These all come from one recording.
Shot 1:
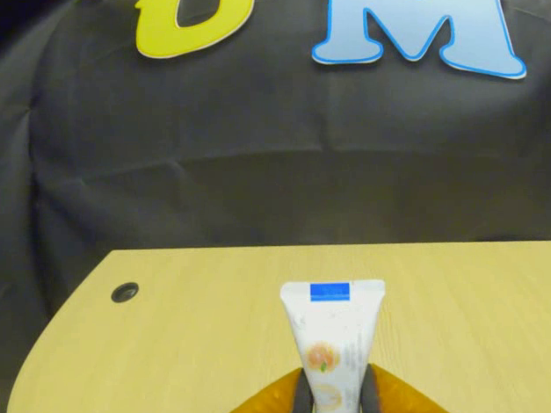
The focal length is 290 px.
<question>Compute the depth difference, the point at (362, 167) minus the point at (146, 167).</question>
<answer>I'd say -4.1 inches.</answer>
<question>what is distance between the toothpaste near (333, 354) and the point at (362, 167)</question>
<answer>Roughly 18.1 inches in a straight line.</answer>
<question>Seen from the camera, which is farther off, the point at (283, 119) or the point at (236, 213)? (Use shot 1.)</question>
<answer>The point at (236, 213) is deeper.</answer>
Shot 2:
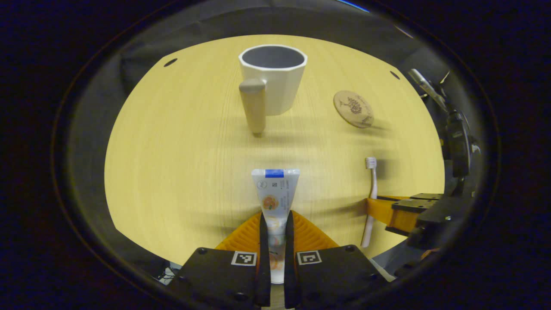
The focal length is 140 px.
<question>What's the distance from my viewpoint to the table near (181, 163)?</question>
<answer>8.0 inches or so.</answer>
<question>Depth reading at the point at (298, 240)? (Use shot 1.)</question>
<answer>I'd estimate 23.6 inches.</answer>
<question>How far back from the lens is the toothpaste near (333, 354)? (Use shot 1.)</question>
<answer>Roughly 3.9 inches from the viewpoint.</answer>
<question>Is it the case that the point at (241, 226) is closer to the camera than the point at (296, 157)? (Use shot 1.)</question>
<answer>No</answer>
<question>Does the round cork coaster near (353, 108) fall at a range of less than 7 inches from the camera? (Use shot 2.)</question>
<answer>No</answer>
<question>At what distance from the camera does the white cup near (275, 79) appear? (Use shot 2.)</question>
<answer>I'd estimate 5.6 inches.</answer>
